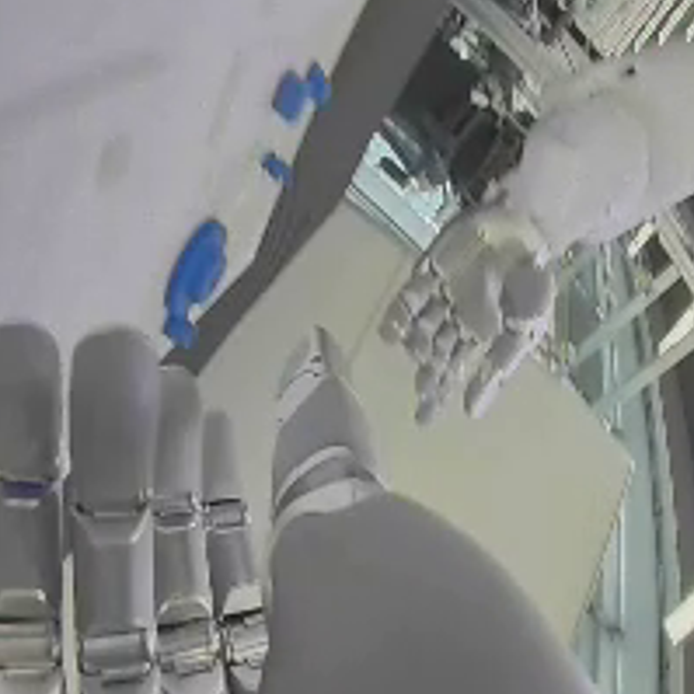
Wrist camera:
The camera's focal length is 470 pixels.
In this image, the depth of the point at <542, 458> is roughly 1132 millimeters.
In this image, the depth of the point at <141, 120> is roughly 177 millimeters.
In this image, the depth of the point at <26, 249> is roughly 146 millimeters.
In this image, the depth of the point at <252, 137> is roughly 298 millimeters.
